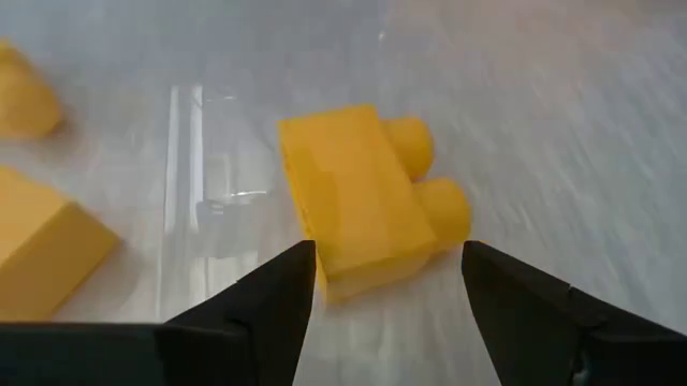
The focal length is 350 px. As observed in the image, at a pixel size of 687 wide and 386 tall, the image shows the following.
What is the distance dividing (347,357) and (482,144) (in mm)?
119

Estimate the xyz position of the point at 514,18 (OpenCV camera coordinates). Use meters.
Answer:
(0.112, -0.119, 0.229)

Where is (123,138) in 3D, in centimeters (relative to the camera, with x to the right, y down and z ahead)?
(-10.3, -2.7, 16.0)

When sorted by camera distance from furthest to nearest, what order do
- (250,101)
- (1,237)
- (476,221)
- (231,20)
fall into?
(231,20), (250,101), (476,221), (1,237)

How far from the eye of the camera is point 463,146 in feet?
0.562

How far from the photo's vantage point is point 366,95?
0.603 feet

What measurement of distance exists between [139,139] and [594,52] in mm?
267

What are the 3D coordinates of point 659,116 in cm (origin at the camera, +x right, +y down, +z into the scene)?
(17.5, -4.5, 19.2)

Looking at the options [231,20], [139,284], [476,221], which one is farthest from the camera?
[231,20]

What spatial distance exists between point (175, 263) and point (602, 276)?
17.2 centimetres

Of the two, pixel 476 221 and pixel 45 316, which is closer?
pixel 45 316

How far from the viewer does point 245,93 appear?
17.9 centimetres

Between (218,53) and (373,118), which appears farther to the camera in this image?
(218,53)

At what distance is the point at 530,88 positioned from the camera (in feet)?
0.642

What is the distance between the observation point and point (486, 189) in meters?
0.160

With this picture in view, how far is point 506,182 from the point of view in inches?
6.39

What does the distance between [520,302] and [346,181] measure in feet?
0.218

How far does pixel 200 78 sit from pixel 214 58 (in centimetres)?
1.7

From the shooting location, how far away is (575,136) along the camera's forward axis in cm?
18.0

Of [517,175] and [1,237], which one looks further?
[517,175]

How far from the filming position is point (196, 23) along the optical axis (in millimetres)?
205

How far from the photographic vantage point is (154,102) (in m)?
0.172

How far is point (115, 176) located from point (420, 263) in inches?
5.26
